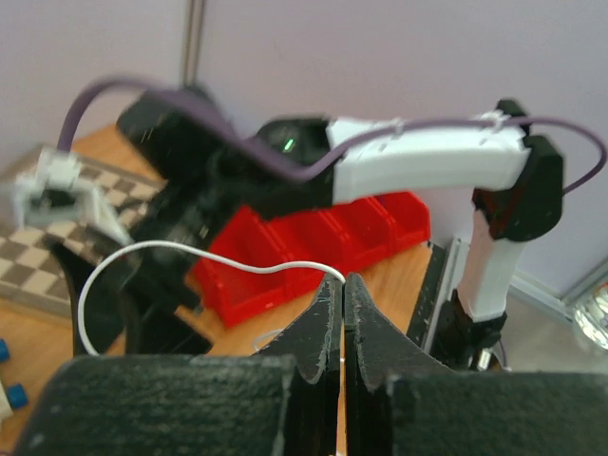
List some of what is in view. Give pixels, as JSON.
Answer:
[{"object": "white wire", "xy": [156, 243]}]

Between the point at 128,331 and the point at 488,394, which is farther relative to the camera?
the point at 128,331

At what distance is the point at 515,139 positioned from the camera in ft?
1.186

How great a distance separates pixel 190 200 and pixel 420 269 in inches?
23.55

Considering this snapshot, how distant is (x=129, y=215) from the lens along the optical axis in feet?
2.255

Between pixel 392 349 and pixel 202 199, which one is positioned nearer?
pixel 392 349

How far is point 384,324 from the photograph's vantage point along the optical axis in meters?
0.094

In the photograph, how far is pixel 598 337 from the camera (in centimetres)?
80.8

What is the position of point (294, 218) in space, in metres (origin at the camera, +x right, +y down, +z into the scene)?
(-0.017, -0.019, 0.798)

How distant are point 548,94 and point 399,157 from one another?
1.723 ft

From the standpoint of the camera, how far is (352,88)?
0.849 metres

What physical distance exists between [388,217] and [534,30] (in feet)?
1.328

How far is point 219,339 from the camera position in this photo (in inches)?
23.95

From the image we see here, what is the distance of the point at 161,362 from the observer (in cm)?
3.6

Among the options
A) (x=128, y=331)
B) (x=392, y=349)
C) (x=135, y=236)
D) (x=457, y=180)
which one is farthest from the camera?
(x=457, y=180)

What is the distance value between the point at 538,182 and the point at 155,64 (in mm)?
802

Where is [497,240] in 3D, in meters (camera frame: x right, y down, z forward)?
(0.221, 0.015, 0.449)

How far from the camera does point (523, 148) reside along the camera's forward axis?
0.355 m
